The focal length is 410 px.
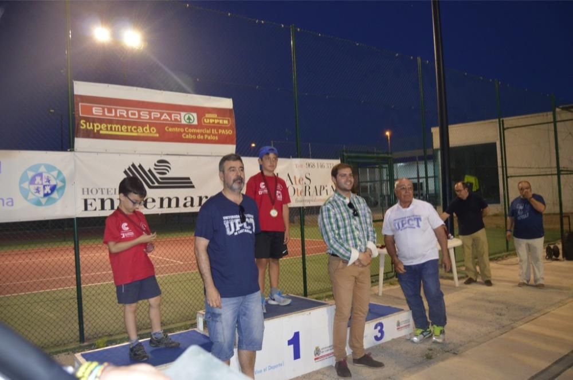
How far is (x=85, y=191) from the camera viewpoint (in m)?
5.02

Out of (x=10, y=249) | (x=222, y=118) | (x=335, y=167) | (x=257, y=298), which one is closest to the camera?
(x=257, y=298)

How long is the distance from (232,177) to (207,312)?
1.19 metres

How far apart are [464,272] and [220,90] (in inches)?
262

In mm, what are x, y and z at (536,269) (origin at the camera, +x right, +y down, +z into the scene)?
(4783, 1512, 7812)

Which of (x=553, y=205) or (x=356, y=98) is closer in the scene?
(x=356, y=98)

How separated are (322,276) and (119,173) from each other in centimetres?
619

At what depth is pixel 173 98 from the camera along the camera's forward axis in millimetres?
5621

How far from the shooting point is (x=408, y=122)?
39.5 ft

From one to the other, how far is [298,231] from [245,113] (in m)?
16.5

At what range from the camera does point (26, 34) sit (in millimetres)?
3785

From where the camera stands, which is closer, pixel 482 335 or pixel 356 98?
pixel 482 335

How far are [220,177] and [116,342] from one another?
3.30 m

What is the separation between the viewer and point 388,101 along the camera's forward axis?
9.40 metres

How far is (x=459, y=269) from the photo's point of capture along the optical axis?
9.82 metres

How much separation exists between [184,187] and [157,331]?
2107mm

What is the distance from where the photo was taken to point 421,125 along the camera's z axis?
9.60 metres

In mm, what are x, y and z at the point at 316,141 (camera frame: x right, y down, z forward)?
(938, -1530, 12984)

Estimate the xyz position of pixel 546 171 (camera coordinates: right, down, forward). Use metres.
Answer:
(14.81, -1.04, 23.28)

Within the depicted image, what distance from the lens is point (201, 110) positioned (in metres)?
5.89

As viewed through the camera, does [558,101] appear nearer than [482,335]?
No

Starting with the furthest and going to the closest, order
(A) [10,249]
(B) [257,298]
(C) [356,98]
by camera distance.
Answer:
(A) [10,249]
(C) [356,98]
(B) [257,298]

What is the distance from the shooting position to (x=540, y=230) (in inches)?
309
